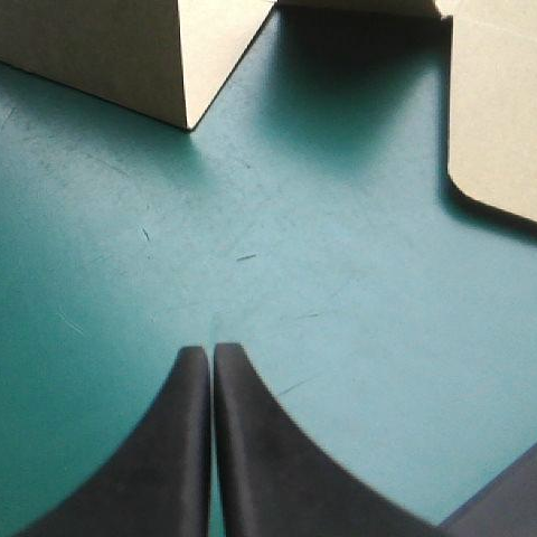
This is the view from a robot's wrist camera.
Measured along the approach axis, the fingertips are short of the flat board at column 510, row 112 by 18 cm.
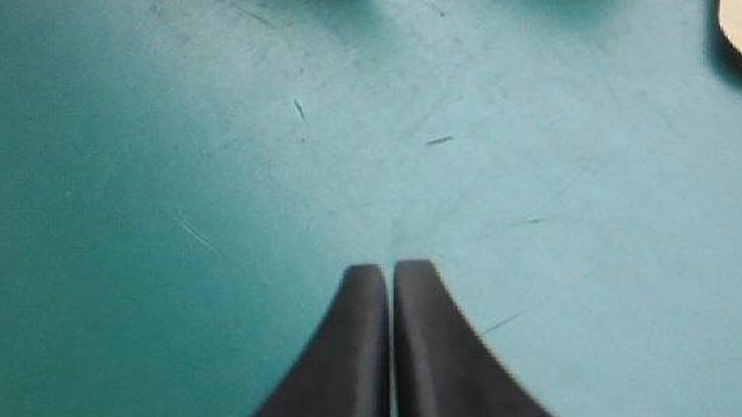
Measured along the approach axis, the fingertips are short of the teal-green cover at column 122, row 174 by 15 cm.
